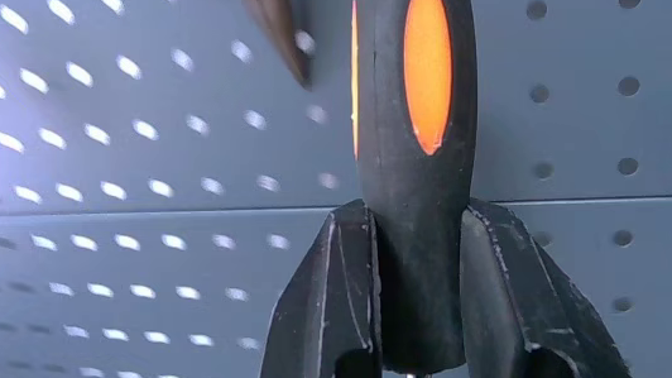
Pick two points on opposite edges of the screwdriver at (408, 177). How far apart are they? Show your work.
True size ≈ 2.0 cm
Edges: (360, 177), (470, 177)
Size in the image = 470 - 360 = 110 px
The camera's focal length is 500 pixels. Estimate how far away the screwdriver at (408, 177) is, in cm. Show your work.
Distance from the camera = focal length · true size / size in the image = 500 · 2.0 / 110 = 9.1 cm
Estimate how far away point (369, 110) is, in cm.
9.1
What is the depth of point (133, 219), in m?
0.20
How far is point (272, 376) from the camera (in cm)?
6.3
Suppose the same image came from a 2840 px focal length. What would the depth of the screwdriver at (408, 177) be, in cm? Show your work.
Distance from the camera = focal length · true size / size in the image = 2840 · 2.0 / 110 = 51.6 cm
